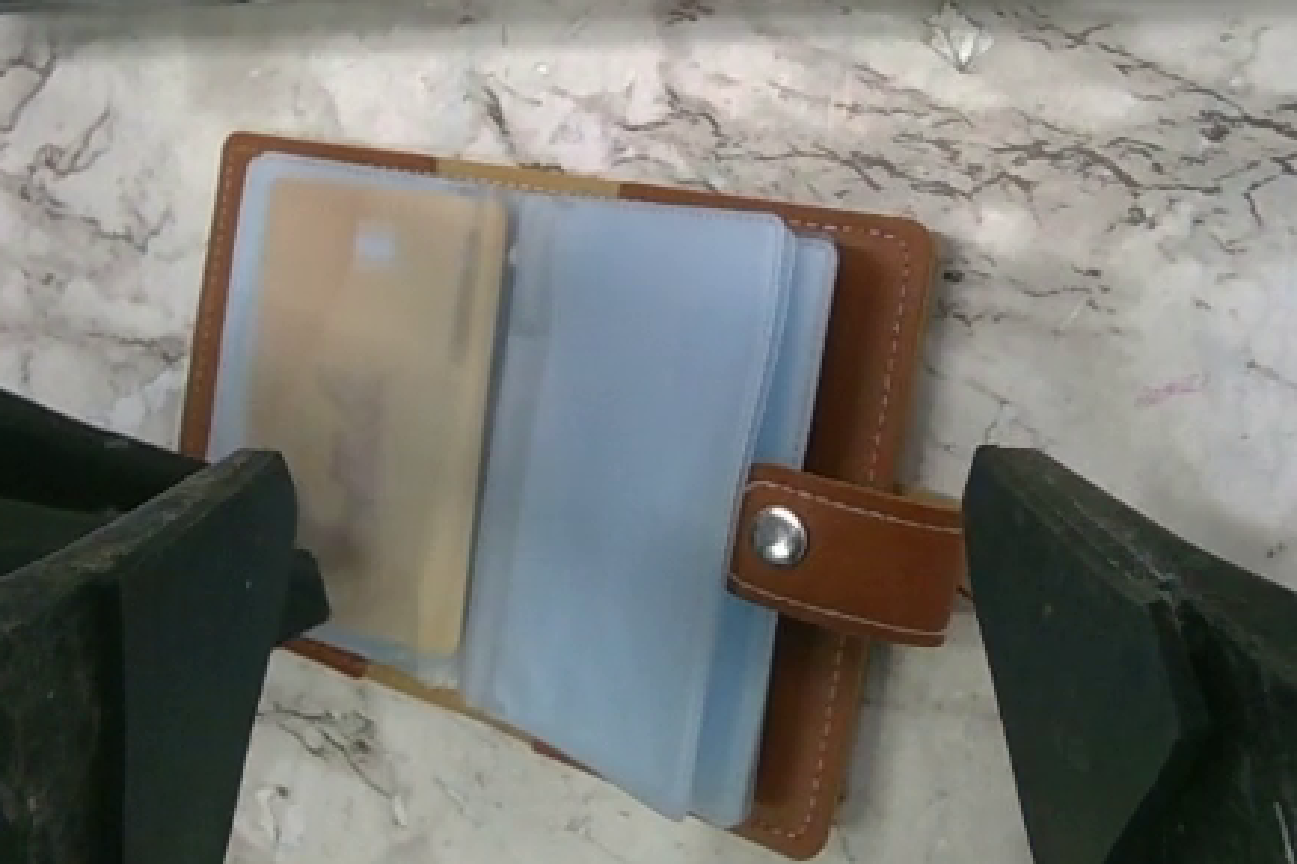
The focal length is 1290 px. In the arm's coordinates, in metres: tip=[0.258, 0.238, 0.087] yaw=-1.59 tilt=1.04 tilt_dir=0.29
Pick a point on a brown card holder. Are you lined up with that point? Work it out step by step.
Brown card holder: at (868, 589)
Where the gripper would land if lowered vertically: (810, 463)
Gap right in the image ≈ 0.009 m
Gap up in the image ≈ -0.019 m
Image right, in the arm's axes = (cos(yaw), sin(yaw)) = (cos(-1.59), sin(-1.59)) = (-0.019, -1.000)
Image up, in the arm's axes = (-sin(yaw), cos(yaw)) = (1.000, -0.019)
Move = gap right × image right + gap up × image up = 0.009 × (-0.019, -1.000) + (-0.019) × (1.000, -0.019) = (-0.019, -0.009) m
Goal = tip + move = (0.258, 0.238) + (-0.019, -0.009) = (0.239, 0.229) m
Distance to move = √((-0.019)² + (-0.009)²) = 0.021 m
Lined up (within 0.02 m)? 0.021 ≥ 0.02, so no
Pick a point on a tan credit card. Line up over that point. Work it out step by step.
Tan credit card: at (378, 250)
Where the gripper would land if lowered vertically: (810, 463)
Gap right in the image ≈ -0.091 m
Gap up in the image ≈ 0.040 m
Image right, in the arm's axes = (cos(yaw), sin(yaw)) = (cos(-1.59), sin(-1.59)) = (-0.019, -1.000)
Image up, in the arm's axes = (-sin(yaw), cos(yaw)) = (1.000, -0.019)
Move = gap right × image right + gap up × image up = -0.091 × (-0.019, -1.000) + 0.040 × (1.000, -0.019) = (0.042, 0.090) m
Goal = tip + move = (0.258, 0.238) + (0.042, 0.090) = (0.300, 0.328) m
Distance to move = √(0.042² + 0.090²) = 0.099 m
Lined up before the move (within 0.02 m)? 0.099 ≥ 0.02, so no
